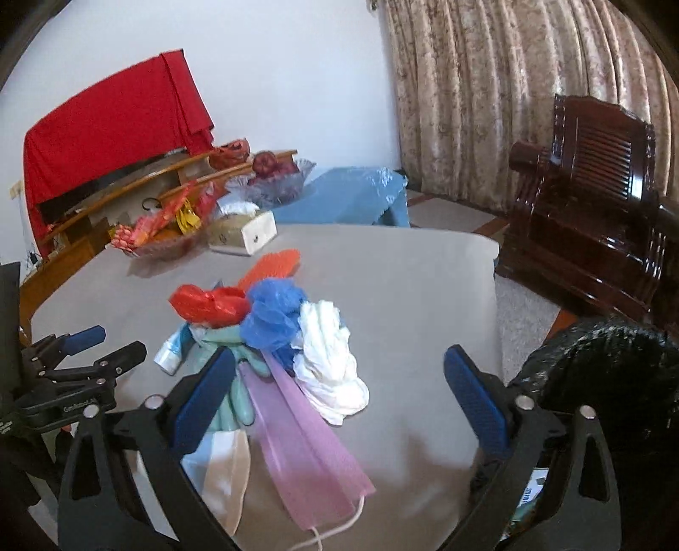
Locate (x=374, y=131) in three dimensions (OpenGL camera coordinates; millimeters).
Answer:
(311, 1346, -2104)

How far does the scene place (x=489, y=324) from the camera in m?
0.239

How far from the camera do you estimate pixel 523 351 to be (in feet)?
2.370

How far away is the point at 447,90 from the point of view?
4.940 feet

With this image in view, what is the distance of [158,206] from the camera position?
1.314 meters

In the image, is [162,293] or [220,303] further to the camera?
[162,293]

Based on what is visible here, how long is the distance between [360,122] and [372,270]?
7.010 feet

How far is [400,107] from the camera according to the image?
1993 millimetres

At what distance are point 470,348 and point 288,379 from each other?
0.166 m

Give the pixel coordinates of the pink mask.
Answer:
(297, 432)

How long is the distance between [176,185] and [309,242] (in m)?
1.172

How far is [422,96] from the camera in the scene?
1.688 metres

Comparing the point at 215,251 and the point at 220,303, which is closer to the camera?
the point at 220,303

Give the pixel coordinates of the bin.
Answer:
(603, 382)

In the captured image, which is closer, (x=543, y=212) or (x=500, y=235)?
(x=543, y=212)

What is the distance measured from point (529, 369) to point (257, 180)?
0.708 meters

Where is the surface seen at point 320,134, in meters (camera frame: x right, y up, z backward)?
(-0.162, 1.139, -1.841)

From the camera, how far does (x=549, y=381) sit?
0.144 m

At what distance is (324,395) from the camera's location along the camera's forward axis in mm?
171
